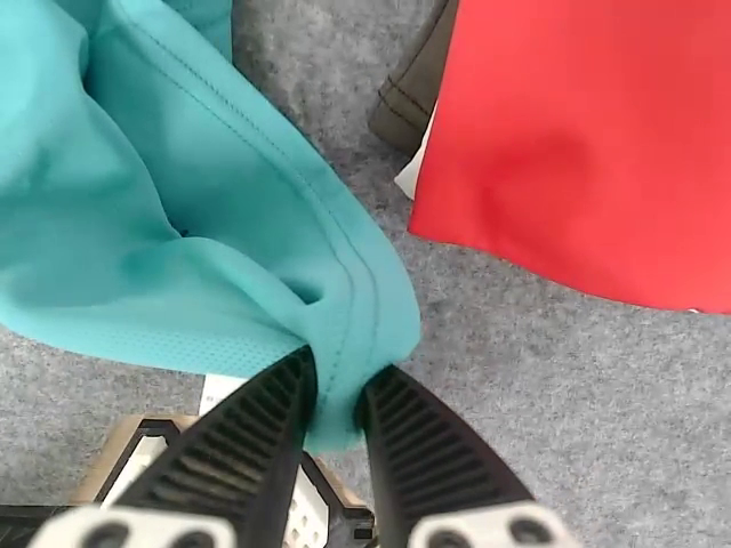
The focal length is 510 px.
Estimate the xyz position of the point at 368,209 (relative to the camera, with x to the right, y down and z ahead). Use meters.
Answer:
(-0.003, -0.026, 0.208)

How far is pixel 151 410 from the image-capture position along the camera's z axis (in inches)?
9.18

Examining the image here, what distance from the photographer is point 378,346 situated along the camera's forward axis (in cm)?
13.3

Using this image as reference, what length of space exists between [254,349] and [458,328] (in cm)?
10.8

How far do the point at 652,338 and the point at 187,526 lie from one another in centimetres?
21.8

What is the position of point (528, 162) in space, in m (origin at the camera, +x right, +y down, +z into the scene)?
(0.046, -0.034, 0.155)

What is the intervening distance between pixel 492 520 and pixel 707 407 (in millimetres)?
220

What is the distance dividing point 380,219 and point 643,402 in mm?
151

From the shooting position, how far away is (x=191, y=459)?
8.9cm

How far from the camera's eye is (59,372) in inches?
8.89

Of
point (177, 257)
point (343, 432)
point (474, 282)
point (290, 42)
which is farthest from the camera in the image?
point (474, 282)

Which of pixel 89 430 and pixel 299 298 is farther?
pixel 89 430

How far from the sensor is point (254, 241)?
0.552 ft

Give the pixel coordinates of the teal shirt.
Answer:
(171,204)

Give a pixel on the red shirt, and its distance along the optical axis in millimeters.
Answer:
(594, 136), 145 millimeters

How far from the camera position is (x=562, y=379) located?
0.773 feet

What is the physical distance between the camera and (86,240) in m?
0.155

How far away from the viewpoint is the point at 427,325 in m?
0.225

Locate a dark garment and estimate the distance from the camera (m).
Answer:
(411, 91), 0.175 m

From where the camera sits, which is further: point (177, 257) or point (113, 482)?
point (113, 482)
